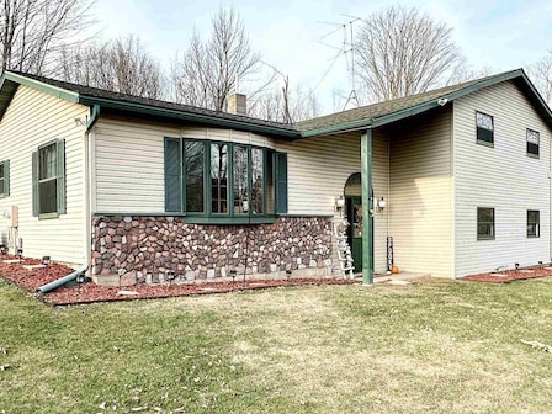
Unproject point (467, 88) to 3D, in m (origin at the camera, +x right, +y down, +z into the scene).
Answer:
(4.41, -2.73, 10.61)

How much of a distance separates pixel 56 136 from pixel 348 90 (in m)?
20.1

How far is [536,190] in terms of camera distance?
13599 millimetres

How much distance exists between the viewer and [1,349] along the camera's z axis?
4122 millimetres

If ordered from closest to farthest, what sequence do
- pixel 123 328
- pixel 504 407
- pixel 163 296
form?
pixel 504 407 → pixel 123 328 → pixel 163 296

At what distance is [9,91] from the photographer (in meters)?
10.4

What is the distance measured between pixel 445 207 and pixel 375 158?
2.15 metres

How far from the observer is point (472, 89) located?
10827mm

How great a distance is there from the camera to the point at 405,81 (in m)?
24.4

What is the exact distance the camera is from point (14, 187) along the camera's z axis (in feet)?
35.7

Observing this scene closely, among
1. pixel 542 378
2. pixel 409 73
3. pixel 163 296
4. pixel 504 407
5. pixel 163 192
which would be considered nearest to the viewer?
pixel 504 407

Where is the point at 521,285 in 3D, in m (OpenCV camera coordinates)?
(5.21, 1.67, 9.57)

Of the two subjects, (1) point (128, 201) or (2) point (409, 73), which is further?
(2) point (409, 73)

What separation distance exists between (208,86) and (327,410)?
2338cm

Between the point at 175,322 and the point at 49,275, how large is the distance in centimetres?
352

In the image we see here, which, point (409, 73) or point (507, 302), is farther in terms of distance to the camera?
point (409, 73)

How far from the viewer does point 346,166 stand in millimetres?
11248

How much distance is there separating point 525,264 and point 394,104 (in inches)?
243

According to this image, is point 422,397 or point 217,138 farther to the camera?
point 217,138

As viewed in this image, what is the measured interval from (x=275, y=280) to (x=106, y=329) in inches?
193

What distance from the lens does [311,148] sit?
1052 centimetres

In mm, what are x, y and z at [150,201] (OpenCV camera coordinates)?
(-2232, -93, 7944)

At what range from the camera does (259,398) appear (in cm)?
331
